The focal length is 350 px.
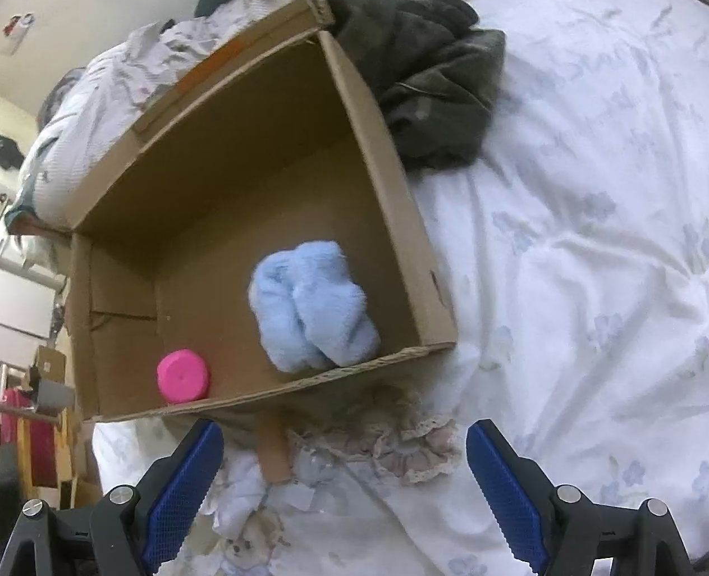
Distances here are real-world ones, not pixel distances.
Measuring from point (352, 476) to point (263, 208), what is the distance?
21.6 centimetres

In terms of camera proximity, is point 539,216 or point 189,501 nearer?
point 189,501

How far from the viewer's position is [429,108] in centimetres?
21.4

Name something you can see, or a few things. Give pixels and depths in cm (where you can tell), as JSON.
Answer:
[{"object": "crumpled dark olive garment", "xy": [423, 72], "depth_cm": 20.7}, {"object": "white quilted bedspread", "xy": [631, 257], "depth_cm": 15.5}, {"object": "cardboard box", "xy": [395, 190]}]

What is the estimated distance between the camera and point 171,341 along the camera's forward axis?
300 millimetres

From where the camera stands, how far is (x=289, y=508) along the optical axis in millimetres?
194

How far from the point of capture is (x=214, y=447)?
9.5 cm

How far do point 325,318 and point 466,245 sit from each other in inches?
4.15

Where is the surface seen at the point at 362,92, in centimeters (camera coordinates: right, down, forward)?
(0.5, -11.2, 17.5)

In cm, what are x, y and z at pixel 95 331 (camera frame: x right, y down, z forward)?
(-23.1, 3.1, 24.3)

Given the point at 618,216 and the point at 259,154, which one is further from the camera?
the point at 259,154

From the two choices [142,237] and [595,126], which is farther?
[142,237]

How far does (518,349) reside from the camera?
0.171 metres

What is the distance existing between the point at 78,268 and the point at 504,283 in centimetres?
34.5

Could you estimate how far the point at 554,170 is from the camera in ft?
0.654

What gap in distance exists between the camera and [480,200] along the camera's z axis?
0.223 m

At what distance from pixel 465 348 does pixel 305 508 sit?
0.475 ft

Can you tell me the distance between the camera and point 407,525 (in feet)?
0.511
